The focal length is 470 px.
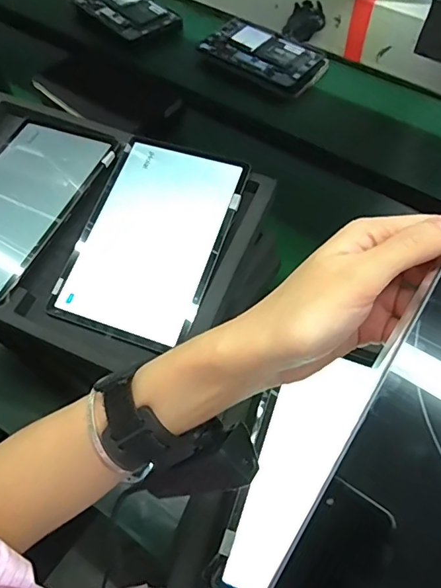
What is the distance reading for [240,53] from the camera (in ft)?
3.588

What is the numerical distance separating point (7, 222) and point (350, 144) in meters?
0.878

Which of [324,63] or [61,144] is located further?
[324,63]

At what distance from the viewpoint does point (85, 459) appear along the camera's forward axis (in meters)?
0.288

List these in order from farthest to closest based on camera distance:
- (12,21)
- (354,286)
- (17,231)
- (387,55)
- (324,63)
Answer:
(324,63)
(12,21)
(17,231)
(387,55)
(354,286)

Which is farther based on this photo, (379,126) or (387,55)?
(379,126)

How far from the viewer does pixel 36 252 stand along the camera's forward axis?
1.771 feet

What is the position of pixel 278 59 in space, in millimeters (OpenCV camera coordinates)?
(136, -557, 1085)

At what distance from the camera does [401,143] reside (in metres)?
1.129

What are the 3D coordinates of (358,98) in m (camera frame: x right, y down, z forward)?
(0.336, -0.477, 1.121)

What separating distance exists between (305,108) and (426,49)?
0.897 meters

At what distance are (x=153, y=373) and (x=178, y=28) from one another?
3.834ft

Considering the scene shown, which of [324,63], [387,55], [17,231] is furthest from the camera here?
[324,63]

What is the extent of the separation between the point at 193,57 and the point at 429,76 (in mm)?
905

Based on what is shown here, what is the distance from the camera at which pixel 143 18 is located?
1156mm

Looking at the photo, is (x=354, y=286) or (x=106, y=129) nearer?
(x=354, y=286)

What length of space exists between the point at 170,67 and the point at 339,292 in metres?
1.078

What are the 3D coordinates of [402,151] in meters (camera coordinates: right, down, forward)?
(0.443, -0.348, 1.131)

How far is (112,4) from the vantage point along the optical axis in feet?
3.888

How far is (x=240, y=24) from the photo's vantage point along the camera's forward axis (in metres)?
1.165

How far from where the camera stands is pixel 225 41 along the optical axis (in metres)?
1.120

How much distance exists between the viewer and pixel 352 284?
20.1cm
